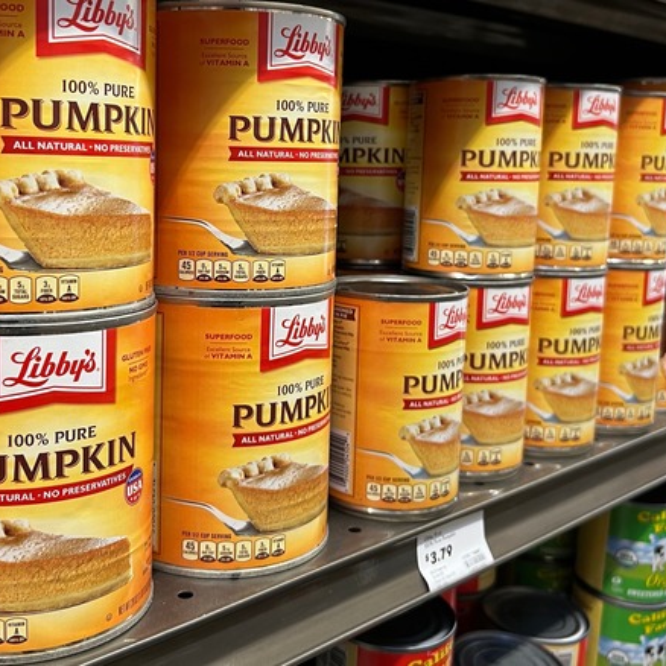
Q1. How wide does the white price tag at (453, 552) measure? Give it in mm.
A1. Close to 43 millimeters.

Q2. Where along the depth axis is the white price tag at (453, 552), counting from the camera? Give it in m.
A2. It's 0.748 meters away.

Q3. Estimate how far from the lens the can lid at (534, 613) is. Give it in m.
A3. That's 0.939 meters.

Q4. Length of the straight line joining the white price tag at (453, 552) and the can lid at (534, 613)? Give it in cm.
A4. Approximately 22.2 centimeters.

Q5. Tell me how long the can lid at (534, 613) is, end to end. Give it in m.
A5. Approximately 0.077 meters.

